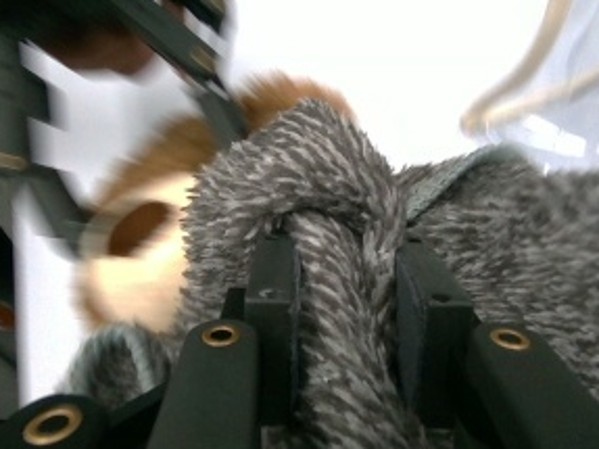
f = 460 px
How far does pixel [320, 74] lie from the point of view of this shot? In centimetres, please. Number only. 33.6
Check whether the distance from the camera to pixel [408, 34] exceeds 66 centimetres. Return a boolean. False
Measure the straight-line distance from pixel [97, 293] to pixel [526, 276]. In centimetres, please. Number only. 13.3
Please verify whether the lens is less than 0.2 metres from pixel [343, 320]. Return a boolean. True
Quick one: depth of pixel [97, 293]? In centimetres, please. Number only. 15.5
